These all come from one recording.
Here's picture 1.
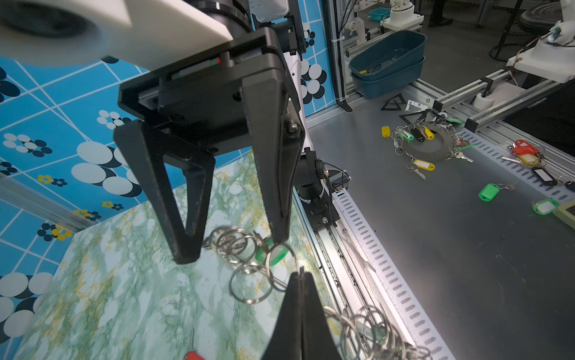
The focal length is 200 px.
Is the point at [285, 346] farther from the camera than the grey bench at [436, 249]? No
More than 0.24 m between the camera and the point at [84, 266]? Yes
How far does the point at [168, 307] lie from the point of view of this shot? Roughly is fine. It's 0.42 m away.
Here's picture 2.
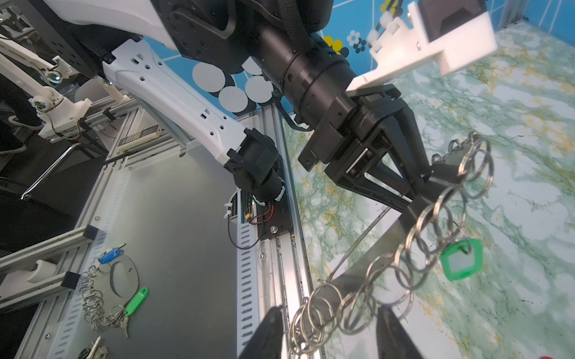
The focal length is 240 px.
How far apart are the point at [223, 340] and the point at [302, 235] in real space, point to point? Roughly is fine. About 0.20 m.
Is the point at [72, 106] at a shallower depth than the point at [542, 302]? No
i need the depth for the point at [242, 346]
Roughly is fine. Around 0.39 m.
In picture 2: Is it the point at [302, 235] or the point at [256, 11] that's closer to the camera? The point at [256, 11] is nearer.
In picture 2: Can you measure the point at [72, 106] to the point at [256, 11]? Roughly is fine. Around 1.24 m.
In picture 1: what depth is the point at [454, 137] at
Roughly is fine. 0.62 m, roughly.
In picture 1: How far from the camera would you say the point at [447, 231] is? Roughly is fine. About 0.46 m.
